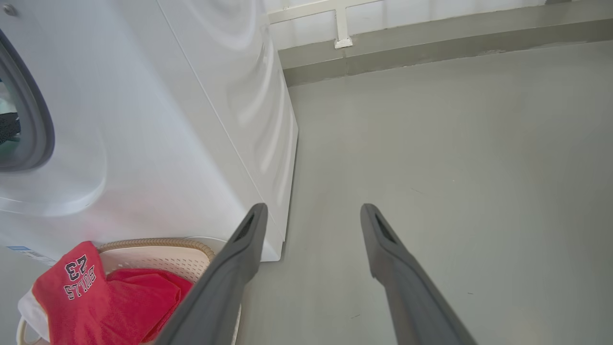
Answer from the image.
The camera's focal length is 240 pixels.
Give the depth of the spot at (177, 115) relative to the camera.
A: 11.8 centimeters
B: 21.6 centimeters
C: 6.4 centimeters
D: 3.5 centimeters
-> B
In terms of depth, which comes first from the camera: the low ledge seen at (431, 43) or the basket seen at (158, 245)?
A: the low ledge
B: the basket
-> B
Estimate the camera's range to the spot at (310, 159).
A: 26.1 centimeters
B: 41.8 centimeters
C: 66.9 centimeters
-> C
Camera-to-spot at (271, 306) range?
A: 69.7 centimeters
B: 113.9 centimeters
C: 42.6 centimeters
-> C
Compared to the spot at (241, 162), how much farther from the lens is the spot at (153, 276)?
A: 18.5 centimeters
B: 9.6 centimeters
-> B
